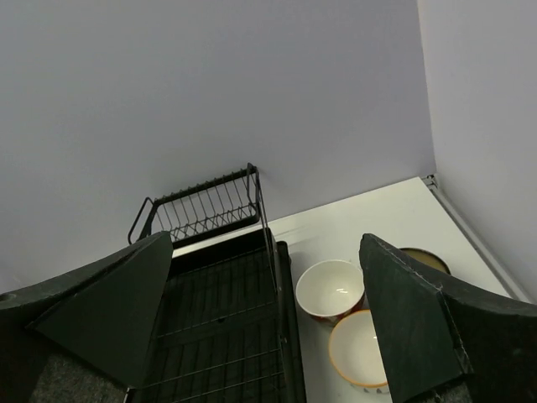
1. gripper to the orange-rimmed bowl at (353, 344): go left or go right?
right
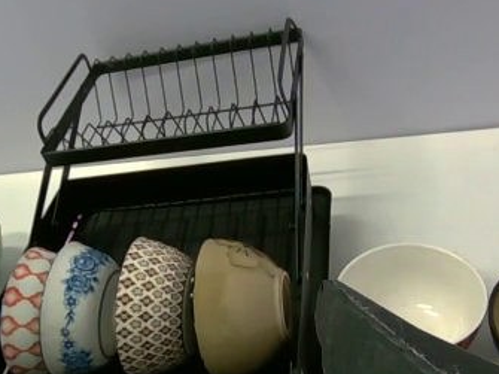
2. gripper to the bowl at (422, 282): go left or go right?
right
